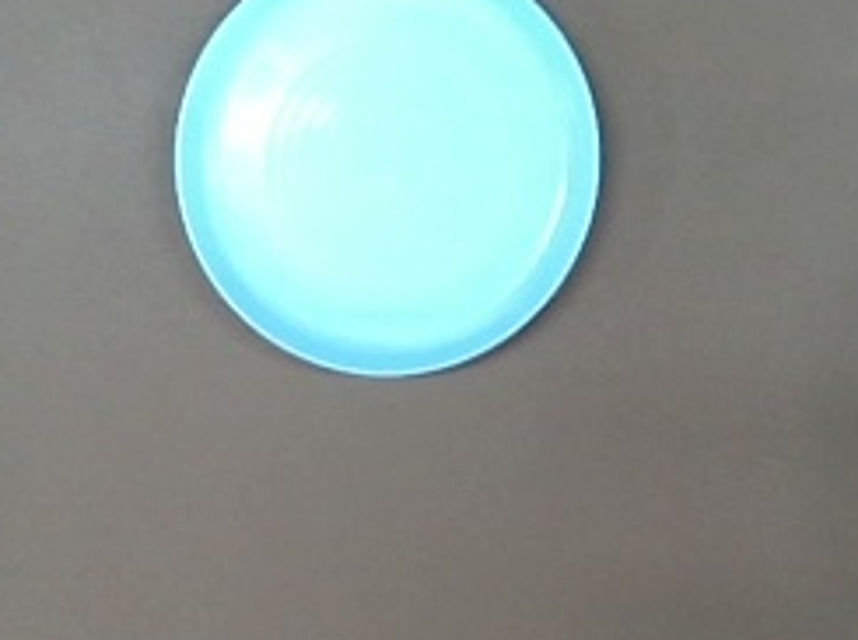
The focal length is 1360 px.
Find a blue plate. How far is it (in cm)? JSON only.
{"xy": [383, 117], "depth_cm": 59.7}
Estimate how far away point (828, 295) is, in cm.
60.8
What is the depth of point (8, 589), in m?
0.654
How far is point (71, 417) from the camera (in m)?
0.637
